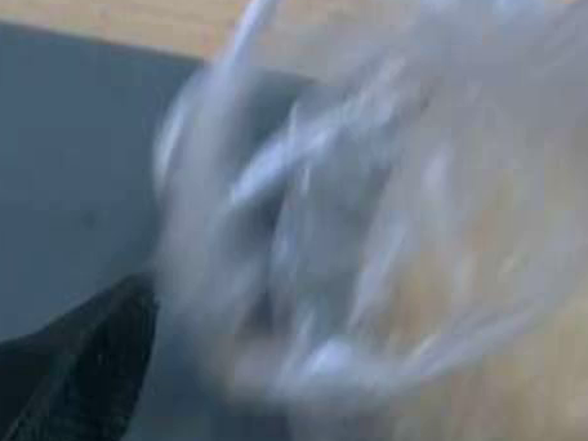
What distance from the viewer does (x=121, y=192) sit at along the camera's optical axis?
0.160m

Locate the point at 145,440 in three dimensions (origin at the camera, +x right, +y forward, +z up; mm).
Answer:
(-30, 129, -34)

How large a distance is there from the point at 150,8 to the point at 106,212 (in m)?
0.076

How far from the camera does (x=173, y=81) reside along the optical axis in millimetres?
188

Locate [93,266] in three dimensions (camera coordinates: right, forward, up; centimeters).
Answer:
(-4.4, 14.5, -0.8)

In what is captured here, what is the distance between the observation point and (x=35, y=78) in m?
0.182

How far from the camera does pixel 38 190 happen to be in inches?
6.16

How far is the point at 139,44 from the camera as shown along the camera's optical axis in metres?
0.199

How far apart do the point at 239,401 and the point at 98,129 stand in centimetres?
7.2

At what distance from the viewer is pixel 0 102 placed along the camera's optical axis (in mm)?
174

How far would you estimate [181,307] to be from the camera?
0.144 m

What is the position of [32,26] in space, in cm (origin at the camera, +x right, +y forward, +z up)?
(-7.6, 19.5, 4.2)

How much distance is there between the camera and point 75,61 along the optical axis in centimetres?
18.8

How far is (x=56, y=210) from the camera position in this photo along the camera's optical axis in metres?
0.153
